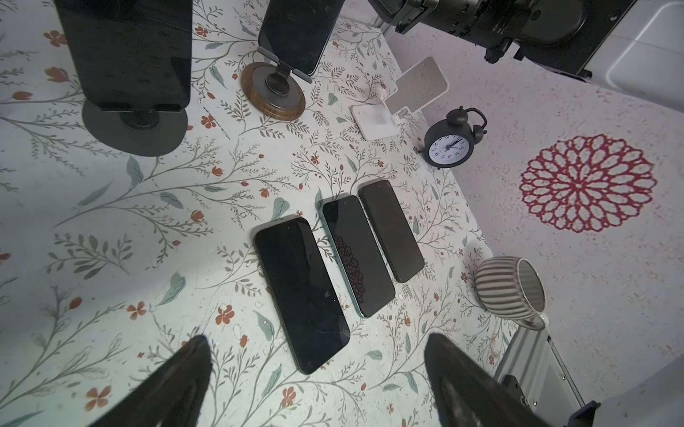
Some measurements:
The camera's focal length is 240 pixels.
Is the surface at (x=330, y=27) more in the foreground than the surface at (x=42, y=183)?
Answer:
No.
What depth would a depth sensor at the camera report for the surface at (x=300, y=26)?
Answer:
0.267 meters.
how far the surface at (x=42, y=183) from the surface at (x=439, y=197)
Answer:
0.551 meters.
